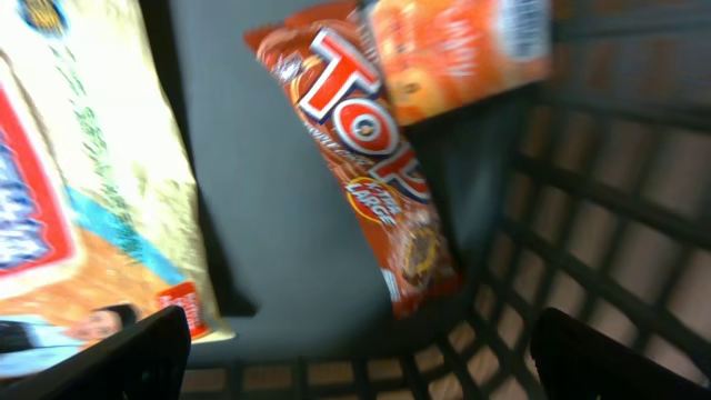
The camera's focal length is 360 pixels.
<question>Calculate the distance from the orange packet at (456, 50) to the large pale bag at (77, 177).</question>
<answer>171 mm.</answer>
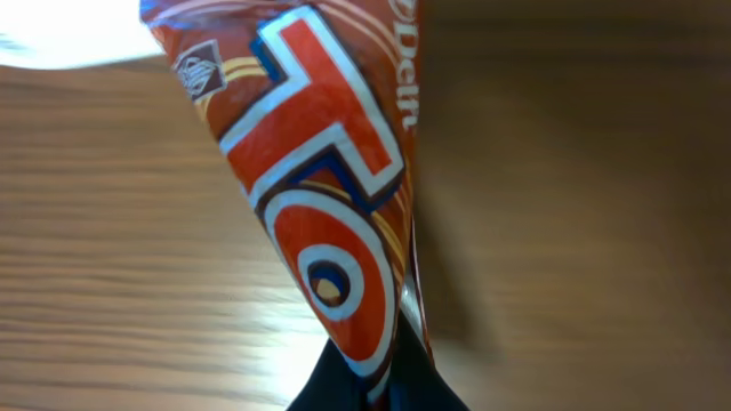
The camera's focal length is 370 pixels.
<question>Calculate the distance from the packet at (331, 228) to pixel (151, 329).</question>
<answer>135 mm.</answer>
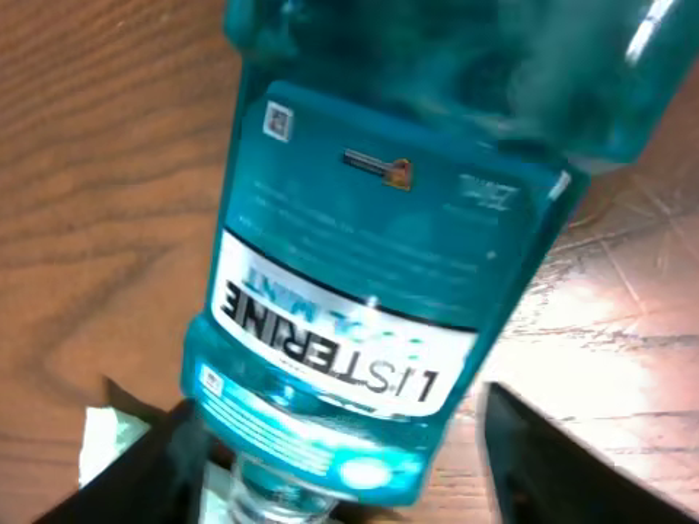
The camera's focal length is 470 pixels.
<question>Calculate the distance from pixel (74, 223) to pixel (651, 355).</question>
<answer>175 mm.</answer>
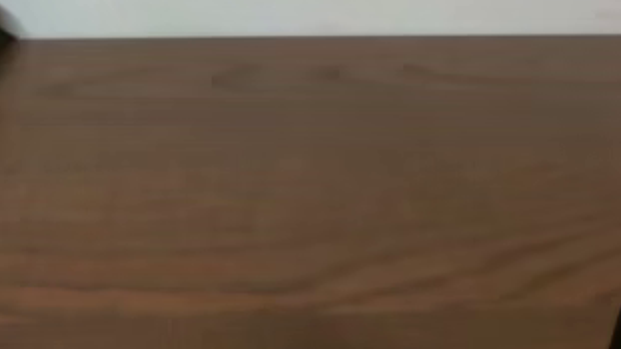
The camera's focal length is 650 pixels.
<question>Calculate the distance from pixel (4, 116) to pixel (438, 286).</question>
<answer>335 mm.</answer>
